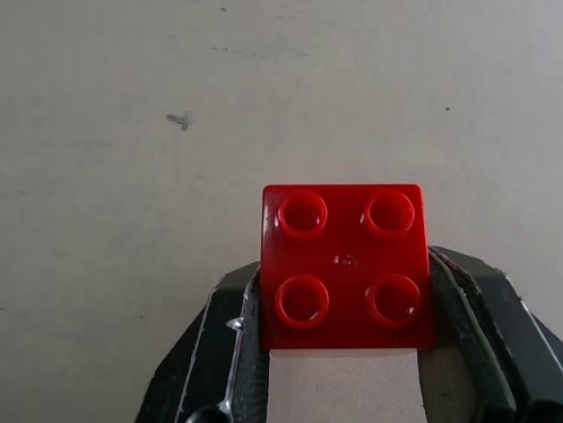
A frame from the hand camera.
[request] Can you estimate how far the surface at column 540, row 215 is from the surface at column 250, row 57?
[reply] approx 0.114 meters
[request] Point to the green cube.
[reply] I don't see any green cube in this image.
